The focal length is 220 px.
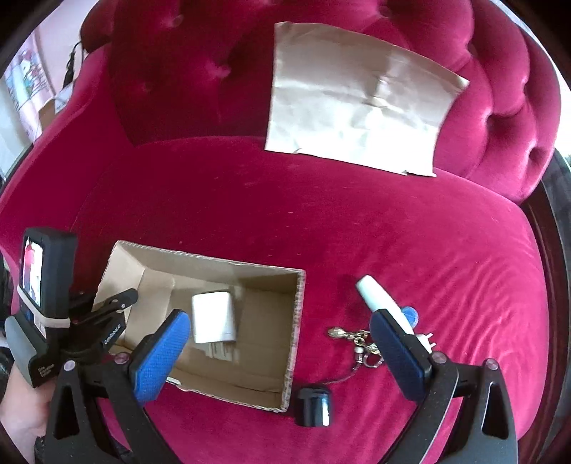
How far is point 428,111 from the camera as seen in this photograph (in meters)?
0.260

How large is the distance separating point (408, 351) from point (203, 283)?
8.62 inches

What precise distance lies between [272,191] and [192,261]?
0.508ft

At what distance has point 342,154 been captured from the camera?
0.327m

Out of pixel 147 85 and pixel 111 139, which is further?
pixel 111 139

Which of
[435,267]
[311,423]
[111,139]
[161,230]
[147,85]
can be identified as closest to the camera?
[311,423]

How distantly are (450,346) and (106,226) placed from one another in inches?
21.33

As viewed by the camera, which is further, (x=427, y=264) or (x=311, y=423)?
(x=427, y=264)

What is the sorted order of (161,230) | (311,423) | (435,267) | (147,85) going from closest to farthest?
(311,423)
(435,267)
(161,230)
(147,85)

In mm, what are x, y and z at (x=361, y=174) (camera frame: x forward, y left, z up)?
(314, -124, 113)

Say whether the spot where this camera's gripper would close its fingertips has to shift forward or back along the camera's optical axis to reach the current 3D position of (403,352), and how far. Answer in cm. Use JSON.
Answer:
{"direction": "back", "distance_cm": 5.7}

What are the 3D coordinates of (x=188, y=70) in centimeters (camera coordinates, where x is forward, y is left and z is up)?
(27.7, 17.3, 32.5)

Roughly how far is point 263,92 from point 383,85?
0.199 m

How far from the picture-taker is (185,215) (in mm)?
284

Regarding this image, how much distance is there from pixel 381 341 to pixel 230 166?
12.60 inches

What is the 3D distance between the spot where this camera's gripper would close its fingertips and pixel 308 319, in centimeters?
10.7

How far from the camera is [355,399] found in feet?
0.601

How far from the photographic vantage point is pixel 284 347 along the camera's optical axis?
0.206 m

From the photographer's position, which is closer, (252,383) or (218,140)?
(252,383)

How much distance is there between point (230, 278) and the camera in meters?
0.219

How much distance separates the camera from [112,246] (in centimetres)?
26.3

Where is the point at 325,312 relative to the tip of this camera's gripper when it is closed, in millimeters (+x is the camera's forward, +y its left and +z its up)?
(98, -46, -34)

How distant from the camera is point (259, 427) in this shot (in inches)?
6.70

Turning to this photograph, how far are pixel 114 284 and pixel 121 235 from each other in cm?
11.2

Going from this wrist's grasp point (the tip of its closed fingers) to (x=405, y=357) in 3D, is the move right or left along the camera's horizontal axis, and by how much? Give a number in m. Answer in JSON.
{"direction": "right", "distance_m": 0.048}

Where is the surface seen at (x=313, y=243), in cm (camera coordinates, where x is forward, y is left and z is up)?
(26.2, -3.7, 0.4)

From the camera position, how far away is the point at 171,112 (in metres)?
0.348
